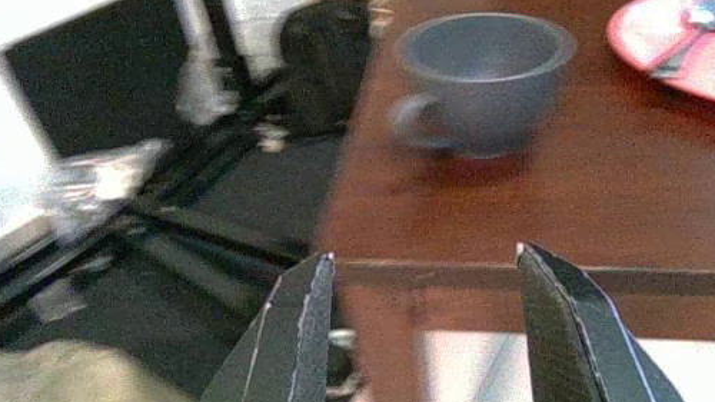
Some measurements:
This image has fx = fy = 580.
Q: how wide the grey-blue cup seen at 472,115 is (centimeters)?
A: Approx. 8.5 centimeters
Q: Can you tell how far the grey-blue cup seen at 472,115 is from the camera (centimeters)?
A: Approx. 34.0 centimeters
